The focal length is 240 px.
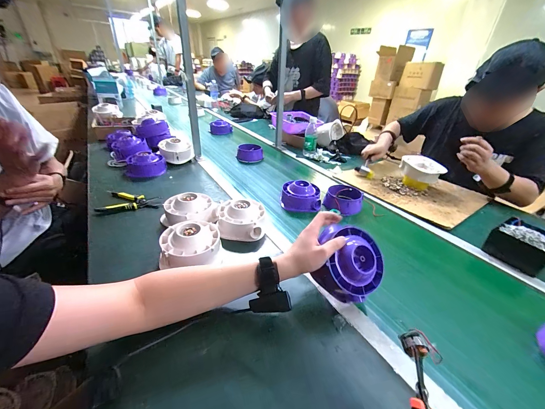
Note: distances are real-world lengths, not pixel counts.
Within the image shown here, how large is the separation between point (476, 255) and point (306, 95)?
134.5 centimetres

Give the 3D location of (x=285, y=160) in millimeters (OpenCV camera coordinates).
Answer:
(65, -216, 1190)

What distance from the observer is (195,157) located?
1.075 meters

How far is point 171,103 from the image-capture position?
218.9 centimetres

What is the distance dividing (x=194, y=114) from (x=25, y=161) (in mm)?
622

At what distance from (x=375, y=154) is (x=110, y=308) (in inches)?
43.76

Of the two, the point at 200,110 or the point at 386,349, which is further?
the point at 200,110

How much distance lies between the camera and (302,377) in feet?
1.207

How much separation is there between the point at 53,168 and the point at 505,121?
154.9cm

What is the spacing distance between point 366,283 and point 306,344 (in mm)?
155

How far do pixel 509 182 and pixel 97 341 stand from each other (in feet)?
3.859

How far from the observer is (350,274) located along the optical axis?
452mm

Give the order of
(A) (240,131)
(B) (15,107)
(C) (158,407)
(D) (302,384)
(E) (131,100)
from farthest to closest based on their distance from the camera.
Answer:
(E) (131,100) → (A) (240,131) → (B) (15,107) → (D) (302,384) → (C) (158,407)

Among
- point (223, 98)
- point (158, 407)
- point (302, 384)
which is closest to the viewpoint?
point (158, 407)

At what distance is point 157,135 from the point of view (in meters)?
1.051

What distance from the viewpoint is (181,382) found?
13.59 inches

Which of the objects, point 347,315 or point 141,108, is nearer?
point 347,315

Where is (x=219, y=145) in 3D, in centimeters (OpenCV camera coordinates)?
(-28.9, -31.9, 131.7)

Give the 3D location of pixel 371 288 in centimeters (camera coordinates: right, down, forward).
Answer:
(18.9, 16.0, 46.3)

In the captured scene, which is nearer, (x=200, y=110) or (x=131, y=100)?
(x=200, y=110)

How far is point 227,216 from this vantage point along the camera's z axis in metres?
0.638

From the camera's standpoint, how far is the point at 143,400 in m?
0.322

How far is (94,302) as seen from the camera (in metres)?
0.325
